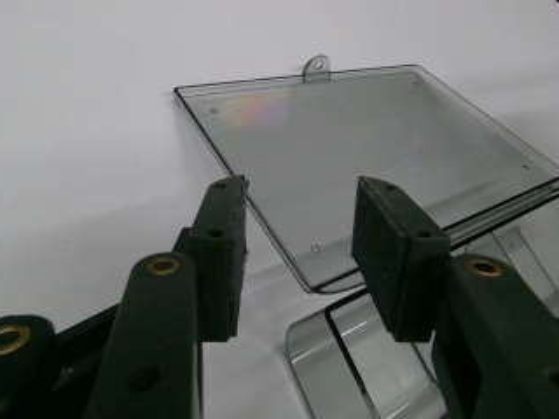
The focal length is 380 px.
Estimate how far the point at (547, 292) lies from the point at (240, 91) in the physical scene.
216 millimetres.
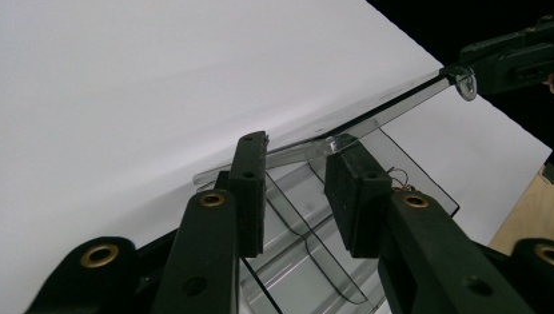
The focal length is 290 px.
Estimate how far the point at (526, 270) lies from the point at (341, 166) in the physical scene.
51 millimetres.
